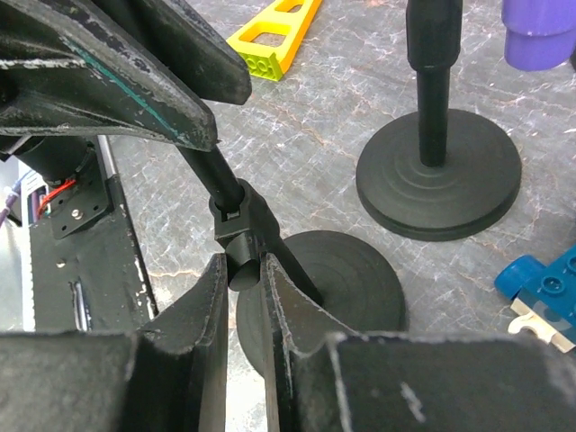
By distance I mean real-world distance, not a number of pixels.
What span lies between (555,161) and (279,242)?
0.22 meters

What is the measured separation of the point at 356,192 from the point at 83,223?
0.881ft

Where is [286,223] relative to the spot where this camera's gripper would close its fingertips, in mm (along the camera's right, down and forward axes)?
(15, -11, 168)

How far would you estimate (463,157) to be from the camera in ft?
0.92

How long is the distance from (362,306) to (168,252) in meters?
0.18

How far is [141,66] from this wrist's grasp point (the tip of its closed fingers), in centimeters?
8.2

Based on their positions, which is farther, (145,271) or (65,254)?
(65,254)

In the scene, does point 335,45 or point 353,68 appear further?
point 335,45

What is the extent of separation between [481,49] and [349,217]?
191mm

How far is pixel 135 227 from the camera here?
364mm

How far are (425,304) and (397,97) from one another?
18.4cm

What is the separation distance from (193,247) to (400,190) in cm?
17.5

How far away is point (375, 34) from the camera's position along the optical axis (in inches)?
15.67

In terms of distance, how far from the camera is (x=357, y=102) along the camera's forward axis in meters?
0.36

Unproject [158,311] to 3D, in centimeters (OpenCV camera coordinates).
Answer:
(-10.6, 7.9, 31.1)

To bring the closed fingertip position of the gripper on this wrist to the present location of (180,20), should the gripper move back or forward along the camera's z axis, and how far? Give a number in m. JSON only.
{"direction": "back", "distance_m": 0.053}

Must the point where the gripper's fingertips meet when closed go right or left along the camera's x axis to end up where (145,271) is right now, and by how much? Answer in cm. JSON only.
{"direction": "left", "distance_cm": 11.1}

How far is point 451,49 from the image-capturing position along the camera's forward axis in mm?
195

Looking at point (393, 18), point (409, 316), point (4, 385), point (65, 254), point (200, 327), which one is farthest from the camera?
point (393, 18)

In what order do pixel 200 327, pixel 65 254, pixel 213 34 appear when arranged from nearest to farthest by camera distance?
1. pixel 200 327
2. pixel 213 34
3. pixel 65 254

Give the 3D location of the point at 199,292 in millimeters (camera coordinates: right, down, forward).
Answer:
(-23, 20, 100)

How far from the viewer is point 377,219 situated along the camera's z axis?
292 mm

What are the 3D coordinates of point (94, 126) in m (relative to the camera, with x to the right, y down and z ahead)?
(-0.057, -0.026, 0.109)

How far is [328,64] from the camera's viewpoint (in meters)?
0.40

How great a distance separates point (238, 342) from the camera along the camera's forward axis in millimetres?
277

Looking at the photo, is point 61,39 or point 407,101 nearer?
point 61,39

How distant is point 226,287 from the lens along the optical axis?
0.352ft
